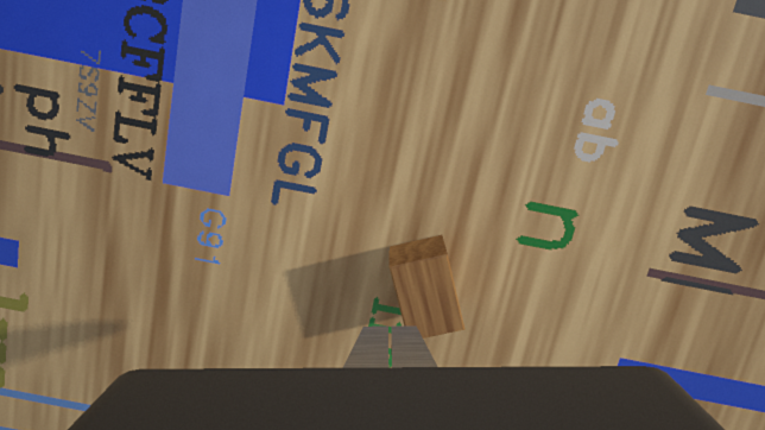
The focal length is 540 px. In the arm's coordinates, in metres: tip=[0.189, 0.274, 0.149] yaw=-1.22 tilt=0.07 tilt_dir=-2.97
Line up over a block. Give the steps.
Block: pixel (425, 286)
Where the gripper would land: (390, 258)
Gap right in the picture ≈ 0.012 m
Gap up in the picture ≈ -0.002 m
Picture right, in the arm's axes = (cos(yaw), sin(yaw)) = (cos(-1.22), sin(-1.22)) = (0.344, -0.939)
Picture up, in the arm's axes = (-sin(yaw), cos(yaw)) = (0.939, 0.344)
Move = gap right × picture right + gap up × picture up = 0.012 × (0.344, -0.939) + (-0.002) × (0.939, 0.344) = (0.002, -0.012) m
New position = tip + move = (0.189, 0.274) + (0.002, -0.012) = (0.191, 0.262) m
Distance to move = √(0.002² + (-0.012)²) = 0.012 m
Lined up already (within 0.02 m)? 0.012 < 0.02, so yes
